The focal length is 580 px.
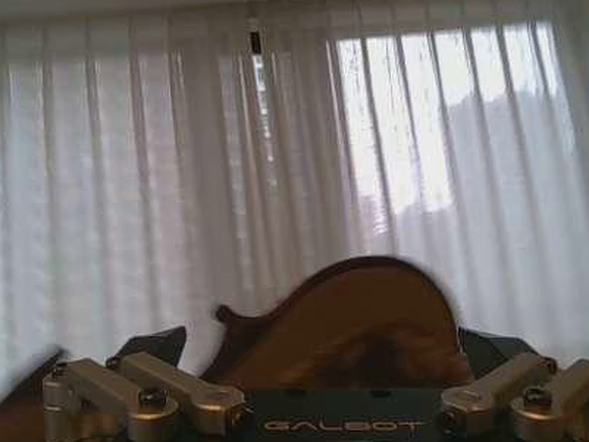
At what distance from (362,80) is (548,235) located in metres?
1.164

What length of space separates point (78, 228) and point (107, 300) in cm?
34.6

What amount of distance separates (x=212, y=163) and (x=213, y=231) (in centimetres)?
31.3

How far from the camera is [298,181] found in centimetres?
268.9

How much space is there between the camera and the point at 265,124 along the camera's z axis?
106.56 inches

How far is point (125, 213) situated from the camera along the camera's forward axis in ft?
8.461

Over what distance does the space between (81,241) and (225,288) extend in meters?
0.669

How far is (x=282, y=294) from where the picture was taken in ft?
8.467

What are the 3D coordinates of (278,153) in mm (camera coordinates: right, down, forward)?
(-74, -319, 2700)

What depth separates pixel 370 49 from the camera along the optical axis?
110.28 inches

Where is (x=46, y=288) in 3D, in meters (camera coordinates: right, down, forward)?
(-1.079, 0.293, 2.508)

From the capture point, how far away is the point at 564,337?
8.767ft

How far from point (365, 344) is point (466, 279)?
3.690 feet

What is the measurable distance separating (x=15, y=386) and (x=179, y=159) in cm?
118.4

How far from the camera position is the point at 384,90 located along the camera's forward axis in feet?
9.116

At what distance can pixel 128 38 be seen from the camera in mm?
2682

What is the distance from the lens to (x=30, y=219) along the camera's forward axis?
2539 millimetres

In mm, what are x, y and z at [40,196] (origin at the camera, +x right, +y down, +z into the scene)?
(-1130, -113, 2556)
